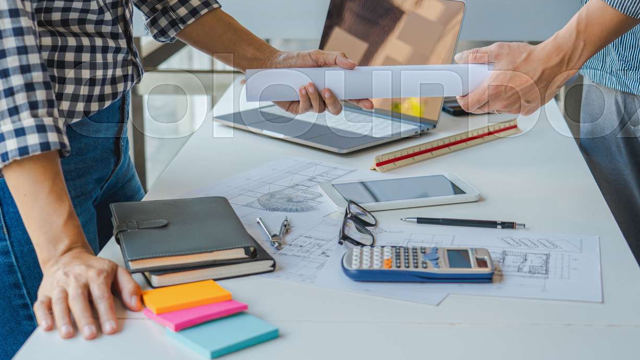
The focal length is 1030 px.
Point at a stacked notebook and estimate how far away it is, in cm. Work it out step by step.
Location: (187, 240)
Edges: (115, 228), (272, 259)
Span in pixels = √((272 − 115)² + (259 − 228)²) = 160 px
Real span ≈ 19.5 cm
Depth = focal length × real span ÷ span in pixels = 1030 × 19.5 ÷ 160 = 125.5 cm
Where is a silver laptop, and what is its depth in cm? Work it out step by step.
Location: (370, 45)
Edges: (289, 140), (460, 0)
Span in pixels = √((460 − 289)² + (140 − 0)²) = 221 px
Real span ≈ 38.0 cm
Depth = focal length × real span ÷ span in pixels = 1030 × 38.0 ÷ 221 = 177.1 cm
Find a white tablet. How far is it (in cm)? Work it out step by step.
Location: (401, 192)
Edges: (324, 193), (475, 190)
Span in pixels = √((475 − 324)² + (193 − 190)²) = 151 px
Real span ≈ 21.3 cm
Depth = focal length × real span ÷ span in pixels = 1030 × 21.3 ÷ 151 = 145.3 cm
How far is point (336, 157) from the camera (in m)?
1.626
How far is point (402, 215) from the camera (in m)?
1.406
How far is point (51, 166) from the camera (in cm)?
120.1
